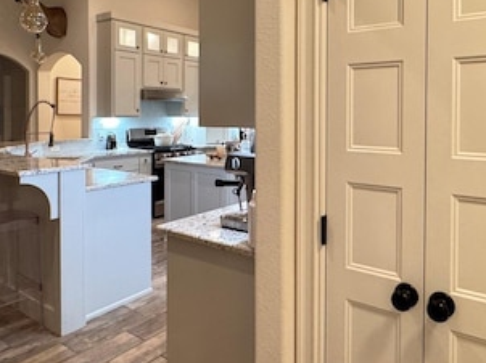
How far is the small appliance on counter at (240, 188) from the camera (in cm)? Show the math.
Opposite edges: (236, 151), (236, 231)
True span ≈ 37.9 cm
Span in pixels = 231 - 151 = 80 px
Focal length ≈ 420 px
Distance from the camera = focal length * true span / span in pixels = 420 * 37.9 / 80 = 199.0 cm
